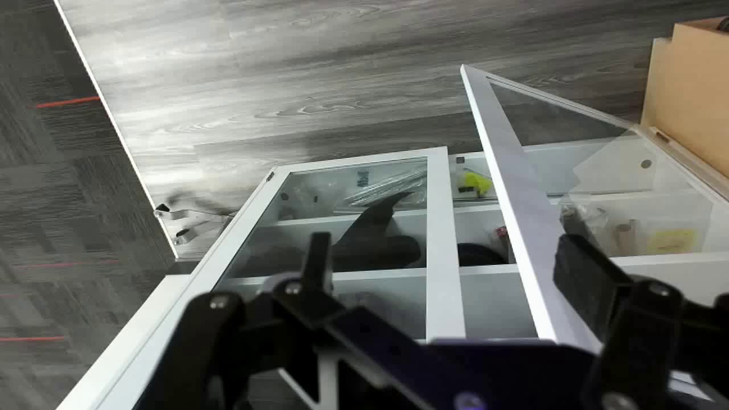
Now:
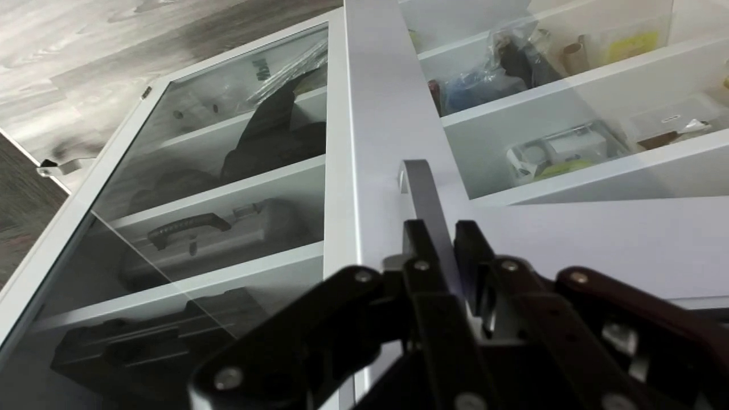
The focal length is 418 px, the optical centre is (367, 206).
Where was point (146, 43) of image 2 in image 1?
[276, 137]
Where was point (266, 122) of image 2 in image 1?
[367, 227]
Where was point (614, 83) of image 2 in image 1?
[656, 271]
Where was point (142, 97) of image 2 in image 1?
[266, 179]
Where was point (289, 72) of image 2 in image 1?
[385, 187]
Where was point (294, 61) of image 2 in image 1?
[390, 179]
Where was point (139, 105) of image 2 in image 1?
[263, 186]
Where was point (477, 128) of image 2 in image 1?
hidden
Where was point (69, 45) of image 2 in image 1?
[218, 126]
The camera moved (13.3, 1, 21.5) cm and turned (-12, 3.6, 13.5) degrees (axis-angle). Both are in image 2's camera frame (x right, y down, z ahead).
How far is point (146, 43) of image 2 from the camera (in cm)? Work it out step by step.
In image 1: (276, 137)
Lens distortion: small
With the camera's turn undone = (276, 137) rotated by (12, -3.6, -13.5) degrees = (217, 70)
Parallax in x = 217 - 146 = 71 px
Pixels from centre = 217 - 367 = -150 px
Depth = (focal length * move right - pixels from centre * move ahead) / parallax = (418 * 13.3 - (-150) * 21.5) / 71 = (5559.4 - (-3225)) / 71 = 8784.4 / 71 = 123.7 cm
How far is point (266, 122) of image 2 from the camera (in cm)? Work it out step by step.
In image 1: (367, 227)
Lens distortion: small
With the camera's turn undone = (367, 227) rotated by (12, -3.6, -13.5) degrees = (335, 142)
Parallax in x = 335 - 266 = 69 px
Pixels from centre = 335 - 367 = -32 px
Depth = (focal length * move right - pixels from centre * move ahead) / parallax = (418 * 13.3 - (-32) * 21.5) / 69 = (5559.4 - (-688)) / 69 = 6247.4 / 69 = 90.5 cm
